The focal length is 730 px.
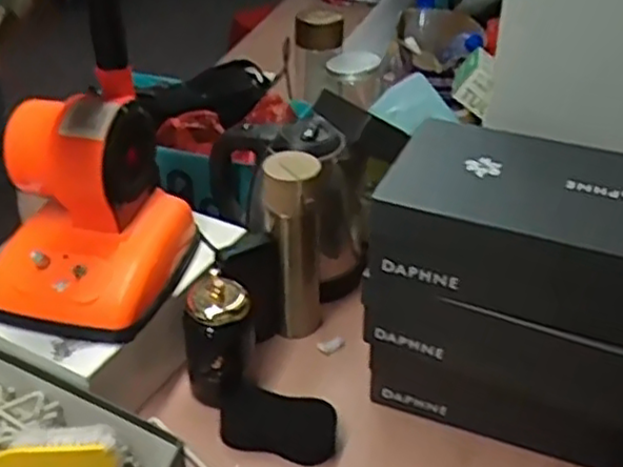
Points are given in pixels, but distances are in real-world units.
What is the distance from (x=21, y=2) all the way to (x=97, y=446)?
39.7 centimetres

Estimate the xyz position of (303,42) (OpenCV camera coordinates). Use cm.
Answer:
(-1.3, -31.7, 121.2)

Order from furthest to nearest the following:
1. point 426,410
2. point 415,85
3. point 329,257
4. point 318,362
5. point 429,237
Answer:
point 415,85 → point 329,257 → point 318,362 → point 426,410 → point 429,237

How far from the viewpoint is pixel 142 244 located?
0.791 metres

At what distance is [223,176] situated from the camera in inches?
38.19

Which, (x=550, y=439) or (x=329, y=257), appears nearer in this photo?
(x=550, y=439)

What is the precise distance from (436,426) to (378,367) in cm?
9.4

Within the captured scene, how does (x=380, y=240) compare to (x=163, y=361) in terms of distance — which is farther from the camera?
(x=163, y=361)

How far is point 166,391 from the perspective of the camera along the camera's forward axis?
829 mm

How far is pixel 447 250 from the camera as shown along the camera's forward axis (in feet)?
2.157

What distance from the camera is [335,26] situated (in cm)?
119.5

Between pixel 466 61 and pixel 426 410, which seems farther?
pixel 466 61

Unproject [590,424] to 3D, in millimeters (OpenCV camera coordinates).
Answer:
(269, 184, 710)

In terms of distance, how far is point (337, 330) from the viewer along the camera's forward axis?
0.920 meters

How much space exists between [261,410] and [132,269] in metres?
0.209

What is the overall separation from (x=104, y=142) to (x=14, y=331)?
226mm

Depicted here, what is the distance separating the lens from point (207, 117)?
1018 mm

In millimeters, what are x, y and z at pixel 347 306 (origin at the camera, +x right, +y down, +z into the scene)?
(46, 93, 933)

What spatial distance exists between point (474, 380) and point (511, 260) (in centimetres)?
16.4

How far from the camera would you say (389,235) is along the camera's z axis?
67.6 cm

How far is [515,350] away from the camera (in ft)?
2.262

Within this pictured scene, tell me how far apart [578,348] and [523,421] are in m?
0.130

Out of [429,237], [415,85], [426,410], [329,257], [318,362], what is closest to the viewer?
[429,237]
